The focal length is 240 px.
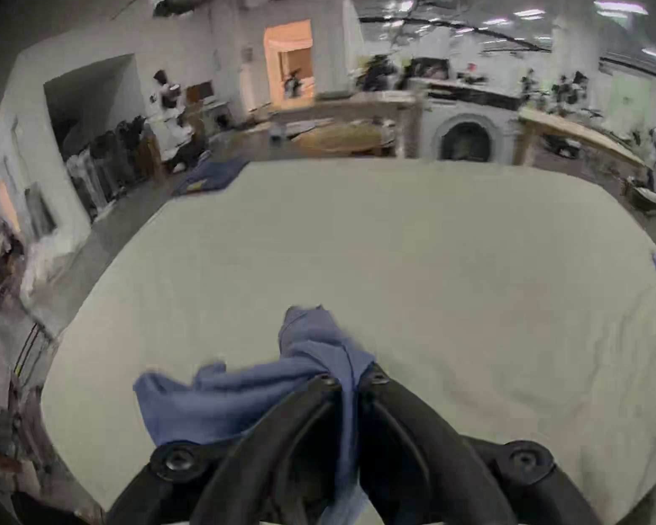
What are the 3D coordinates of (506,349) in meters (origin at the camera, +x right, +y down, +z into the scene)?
(0.259, 0.131, 0.273)

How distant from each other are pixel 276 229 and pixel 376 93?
132.9cm

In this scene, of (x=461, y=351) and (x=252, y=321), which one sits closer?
(x=461, y=351)

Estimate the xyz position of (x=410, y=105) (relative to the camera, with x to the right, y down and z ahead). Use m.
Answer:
(0.413, -0.821, 1.019)

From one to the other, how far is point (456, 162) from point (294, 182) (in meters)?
0.62

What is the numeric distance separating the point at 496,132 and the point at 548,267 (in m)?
1.07

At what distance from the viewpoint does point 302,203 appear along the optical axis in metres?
0.62

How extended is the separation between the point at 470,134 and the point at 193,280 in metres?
1.43

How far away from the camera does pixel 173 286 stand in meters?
0.44

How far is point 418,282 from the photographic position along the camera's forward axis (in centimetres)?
39.0

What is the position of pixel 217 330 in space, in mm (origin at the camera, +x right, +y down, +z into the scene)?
(-184, 112, 363)

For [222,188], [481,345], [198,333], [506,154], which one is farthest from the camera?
[506,154]

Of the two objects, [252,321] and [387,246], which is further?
[387,246]

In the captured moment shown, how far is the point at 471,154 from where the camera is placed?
1137 mm

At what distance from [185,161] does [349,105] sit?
8.969 ft

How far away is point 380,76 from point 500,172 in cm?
201.7

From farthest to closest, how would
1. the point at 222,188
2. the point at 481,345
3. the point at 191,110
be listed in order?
the point at 191,110
the point at 222,188
the point at 481,345

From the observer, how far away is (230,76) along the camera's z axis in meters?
4.07

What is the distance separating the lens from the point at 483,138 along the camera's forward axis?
40.97 inches

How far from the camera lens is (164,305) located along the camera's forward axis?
1.339 ft

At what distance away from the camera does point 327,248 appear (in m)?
0.48

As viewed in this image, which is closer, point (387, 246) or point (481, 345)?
point (481, 345)

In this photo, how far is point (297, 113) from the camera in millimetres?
1159
